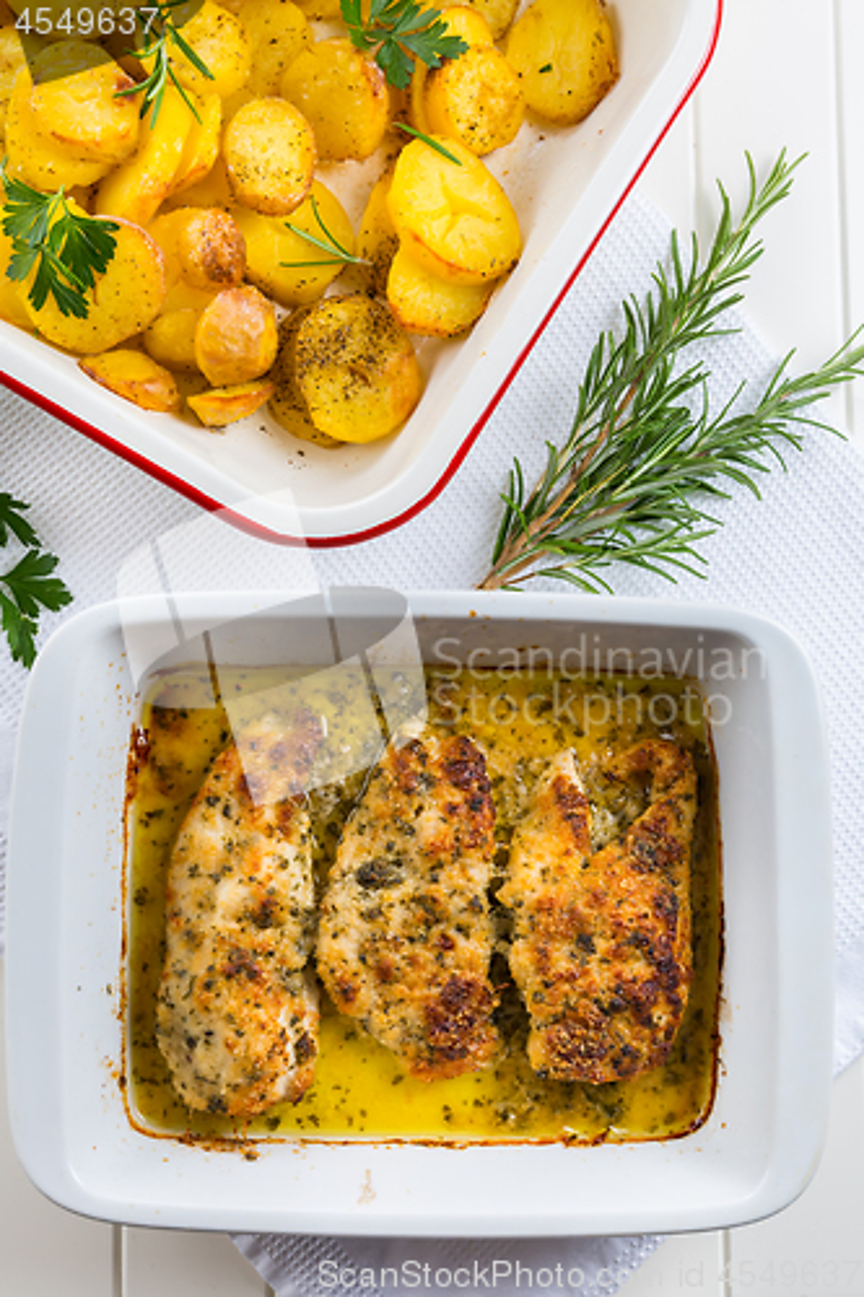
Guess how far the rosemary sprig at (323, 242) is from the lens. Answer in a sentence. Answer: From the lens, the rosemary sprig at (323, 242) is about 21.4 inches away.
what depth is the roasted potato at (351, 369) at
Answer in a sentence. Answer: Looking through the camera, the roasted potato at (351, 369) is about 21.1 inches away.
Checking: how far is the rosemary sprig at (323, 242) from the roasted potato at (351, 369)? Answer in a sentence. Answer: Measured in 3D, the distance from the rosemary sprig at (323, 242) to the roasted potato at (351, 369) is 1.9 inches.
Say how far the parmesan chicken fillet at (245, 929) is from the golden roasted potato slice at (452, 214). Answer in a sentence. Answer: The direct distance between the parmesan chicken fillet at (245, 929) and the golden roasted potato slice at (452, 214) works out to 10.4 inches.
